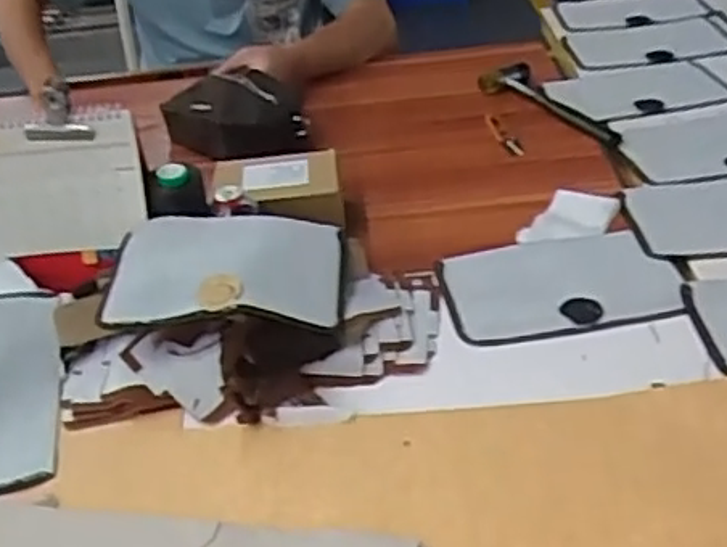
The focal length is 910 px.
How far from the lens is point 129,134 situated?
2.708ft

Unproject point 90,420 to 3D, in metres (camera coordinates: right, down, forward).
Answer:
(-0.225, 0.121, 0.741)

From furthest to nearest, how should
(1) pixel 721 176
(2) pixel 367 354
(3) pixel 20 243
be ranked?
(1) pixel 721 176 > (3) pixel 20 243 > (2) pixel 367 354

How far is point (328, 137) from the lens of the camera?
3.659 ft

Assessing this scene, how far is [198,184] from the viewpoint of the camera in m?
0.85

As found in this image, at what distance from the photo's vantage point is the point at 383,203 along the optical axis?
982 mm

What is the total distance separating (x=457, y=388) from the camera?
0.75m

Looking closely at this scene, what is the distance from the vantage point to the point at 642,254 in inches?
33.68

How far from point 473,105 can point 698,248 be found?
0.38 metres

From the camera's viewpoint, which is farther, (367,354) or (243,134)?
(243,134)

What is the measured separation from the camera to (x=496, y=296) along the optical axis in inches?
33.09

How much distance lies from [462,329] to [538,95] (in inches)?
18.02

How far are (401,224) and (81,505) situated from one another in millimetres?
444

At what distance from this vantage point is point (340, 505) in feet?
2.09

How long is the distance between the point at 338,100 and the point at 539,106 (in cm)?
25.8

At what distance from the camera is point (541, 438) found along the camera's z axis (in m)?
0.67

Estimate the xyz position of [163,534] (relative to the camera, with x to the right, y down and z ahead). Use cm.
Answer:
(-14.1, 18.4, 63.6)

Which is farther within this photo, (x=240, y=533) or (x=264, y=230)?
(x=264, y=230)

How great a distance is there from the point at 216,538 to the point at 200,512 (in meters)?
0.03

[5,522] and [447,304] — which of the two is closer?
[5,522]

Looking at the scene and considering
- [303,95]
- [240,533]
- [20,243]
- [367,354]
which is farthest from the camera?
[303,95]

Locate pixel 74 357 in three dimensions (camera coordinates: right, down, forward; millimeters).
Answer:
(-254, 74, 790)

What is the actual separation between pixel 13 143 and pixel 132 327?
8.65 inches
